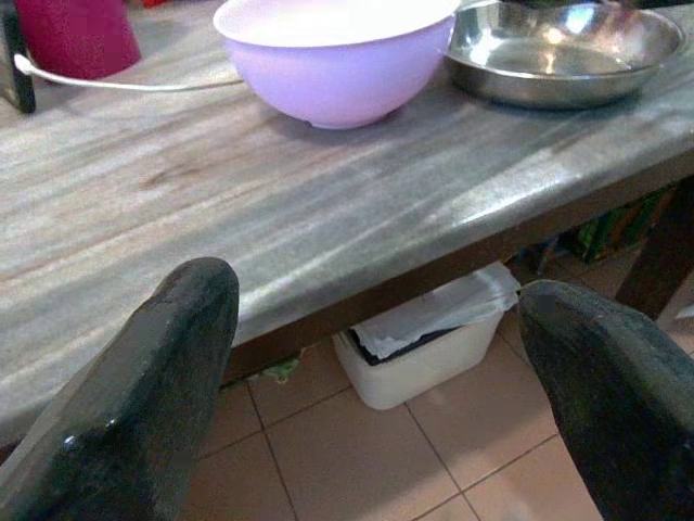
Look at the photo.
How far is the point at (367, 176) to the point at (336, 109) in centimetres?
Answer:
Roughly 4.4 centimetres in a straight line.
What's the depth to the point at (239, 105) in centimetres?
Answer:
Roughly 31.0 centimetres.
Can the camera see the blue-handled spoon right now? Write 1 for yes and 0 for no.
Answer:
0
What's the camera's distance to the lilac bowl at (331, 61) in centimetres?
Answer:
It's 21.5 centimetres away.
Find a steel dish. Give the pixel, then the depth in centimetres.
Answer:
(564, 49), 32.8 centimetres
